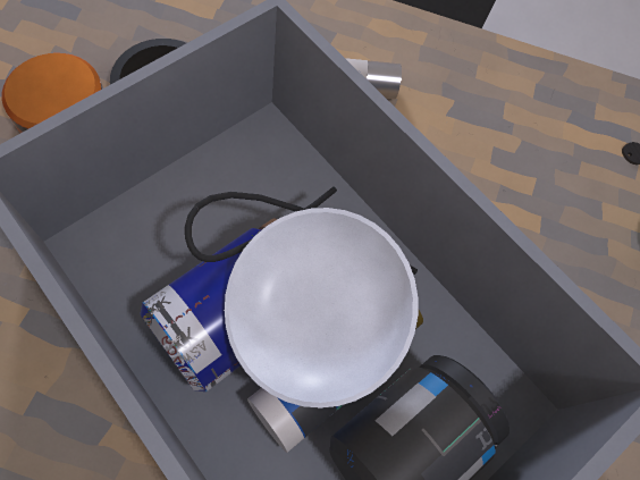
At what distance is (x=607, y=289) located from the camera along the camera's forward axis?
0.49 meters

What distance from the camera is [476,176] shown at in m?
0.52

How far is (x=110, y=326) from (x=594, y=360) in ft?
1.14

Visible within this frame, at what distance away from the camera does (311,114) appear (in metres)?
0.48

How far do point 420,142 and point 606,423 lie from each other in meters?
0.21

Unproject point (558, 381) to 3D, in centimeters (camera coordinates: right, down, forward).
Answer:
(17.5, 10.4, 41.7)

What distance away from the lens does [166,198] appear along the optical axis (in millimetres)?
476

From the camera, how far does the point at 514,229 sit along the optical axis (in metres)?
0.37

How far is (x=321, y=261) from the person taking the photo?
0.37m

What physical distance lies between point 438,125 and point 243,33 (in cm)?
21.7

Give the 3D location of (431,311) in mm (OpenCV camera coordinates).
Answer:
(91, 59, 462)

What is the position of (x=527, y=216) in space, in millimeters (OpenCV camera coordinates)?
(186, -22, 513)

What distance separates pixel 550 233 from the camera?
50.8cm

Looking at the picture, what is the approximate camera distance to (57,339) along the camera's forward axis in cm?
42.0

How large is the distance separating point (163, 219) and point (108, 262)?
0.192 ft

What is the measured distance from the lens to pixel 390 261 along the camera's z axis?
1.135 ft
